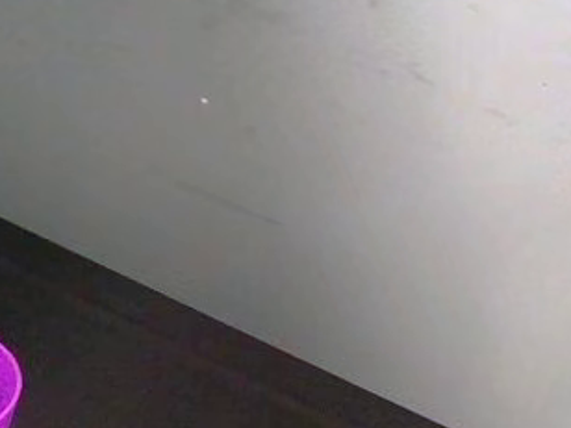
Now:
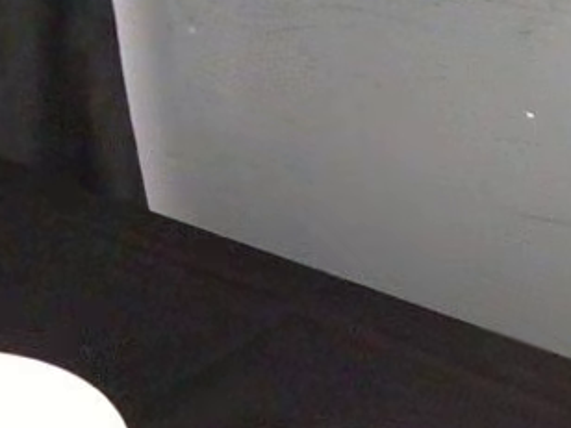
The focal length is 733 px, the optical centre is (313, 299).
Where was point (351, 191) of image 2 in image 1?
[32, 143]
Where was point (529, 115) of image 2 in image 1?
[202, 100]
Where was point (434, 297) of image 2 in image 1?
[103, 258]
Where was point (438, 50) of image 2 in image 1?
[128, 24]
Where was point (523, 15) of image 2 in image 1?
[206, 10]
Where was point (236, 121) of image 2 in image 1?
out of view
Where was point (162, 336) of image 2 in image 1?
out of view
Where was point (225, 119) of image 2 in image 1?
out of view
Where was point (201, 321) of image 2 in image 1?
out of view
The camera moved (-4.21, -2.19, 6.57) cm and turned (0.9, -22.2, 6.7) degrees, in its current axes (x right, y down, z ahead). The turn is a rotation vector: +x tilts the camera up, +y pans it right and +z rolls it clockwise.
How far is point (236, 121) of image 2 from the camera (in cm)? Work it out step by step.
Match in image 1: out of view, so can't triangulate
Depth ≈ 84.6 cm
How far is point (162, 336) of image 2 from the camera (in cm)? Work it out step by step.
Match in image 1: out of view, so can't triangulate
Depth ≈ 38.9 cm
